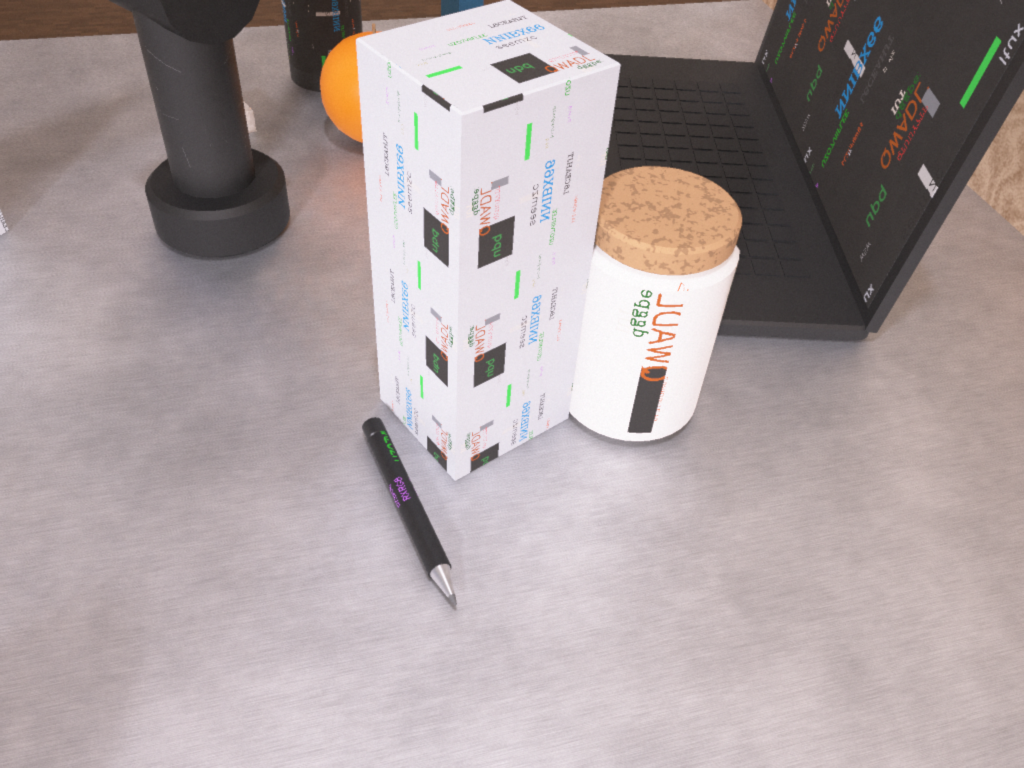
In this image, is the point at [265, 466] over 100 cm away from the camera? True or false? Answer: False.
How much depth separates the box at [481, 221] from the jar at [653, 300]? (Unit: cm) Answer: 5.5
Between the marker at [410, 506] and the point at [841, 332], which is at greater depth? Answer: point at [841, 332]
what depth is the point at [182, 502] at
(Unit: cm) Answer: 43.2
Depth estimate for the point at [725, 242], please. (Unit: cm) Answer: 39.4
What is the distance between the camera and the point at [640, 91]? (Unit: cm) Answer: 73.3
Tell me how far into the scene the point at [707, 287] sits, measured from the camera. (Unit: cm) Answer: 40.2
